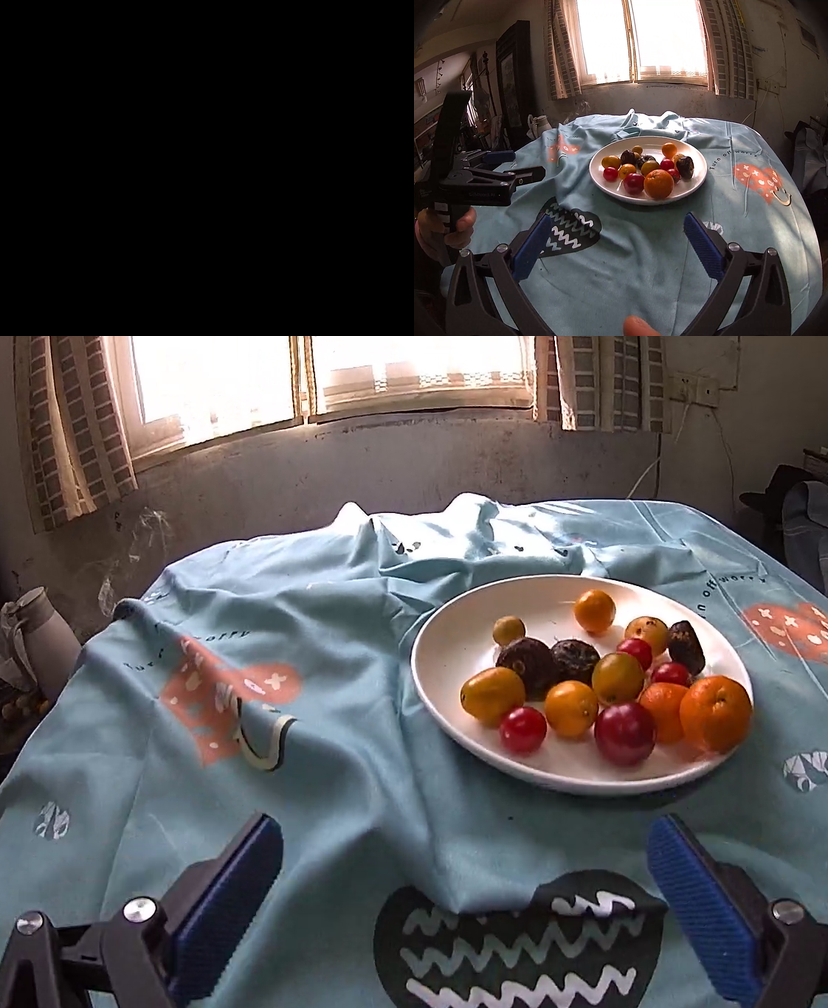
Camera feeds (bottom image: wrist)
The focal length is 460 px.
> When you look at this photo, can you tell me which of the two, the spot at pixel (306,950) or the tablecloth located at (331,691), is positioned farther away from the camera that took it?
tablecloth located at (331,691)
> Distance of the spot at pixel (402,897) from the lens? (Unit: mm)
210
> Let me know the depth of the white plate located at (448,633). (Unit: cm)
36.7
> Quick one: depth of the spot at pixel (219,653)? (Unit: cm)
37.1
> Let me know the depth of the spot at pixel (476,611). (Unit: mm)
389
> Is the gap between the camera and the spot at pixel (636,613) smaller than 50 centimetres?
yep
